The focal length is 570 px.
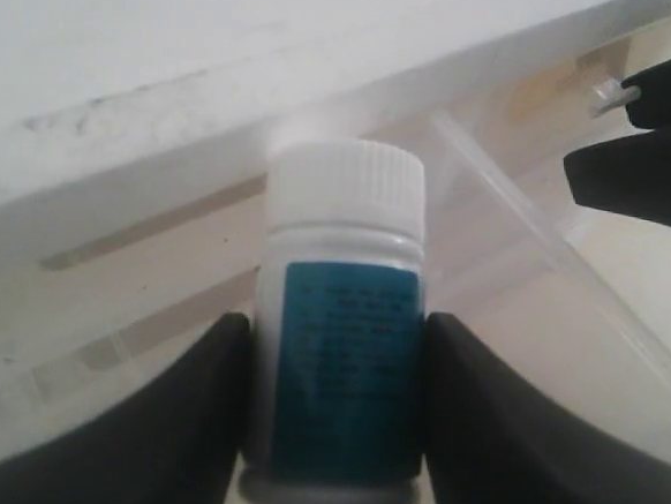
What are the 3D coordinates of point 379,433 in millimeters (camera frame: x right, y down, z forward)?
(8, 32, 101)

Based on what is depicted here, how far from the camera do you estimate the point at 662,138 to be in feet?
0.59

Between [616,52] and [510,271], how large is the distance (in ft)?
0.53

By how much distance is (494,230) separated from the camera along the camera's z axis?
0.966ft

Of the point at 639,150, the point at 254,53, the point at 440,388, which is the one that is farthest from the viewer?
the point at 639,150

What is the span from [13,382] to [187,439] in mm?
112

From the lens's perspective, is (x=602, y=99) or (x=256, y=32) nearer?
(x=256, y=32)

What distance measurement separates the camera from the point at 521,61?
174 mm

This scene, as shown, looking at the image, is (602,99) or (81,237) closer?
(81,237)

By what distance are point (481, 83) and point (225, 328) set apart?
0.11 m

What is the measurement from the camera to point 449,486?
8.7 cm

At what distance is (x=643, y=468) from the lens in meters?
0.06

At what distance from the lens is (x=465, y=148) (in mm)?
213

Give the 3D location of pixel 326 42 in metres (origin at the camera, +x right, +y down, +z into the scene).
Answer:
(-0.002, -0.052, 0.139)

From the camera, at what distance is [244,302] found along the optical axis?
0.20 m

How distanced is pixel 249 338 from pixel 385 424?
3.0 centimetres

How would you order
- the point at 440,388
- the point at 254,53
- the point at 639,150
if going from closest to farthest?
1. the point at 440,388
2. the point at 254,53
3. the point at 639,150

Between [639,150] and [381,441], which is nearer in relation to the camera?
[381,441]

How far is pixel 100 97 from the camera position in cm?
11.8

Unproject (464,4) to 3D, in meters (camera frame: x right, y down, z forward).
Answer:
(0.036, -0.070, 0.159)

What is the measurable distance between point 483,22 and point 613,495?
0.436 feet

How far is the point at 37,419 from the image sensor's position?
179 millimetres

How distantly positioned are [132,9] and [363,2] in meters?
0.06
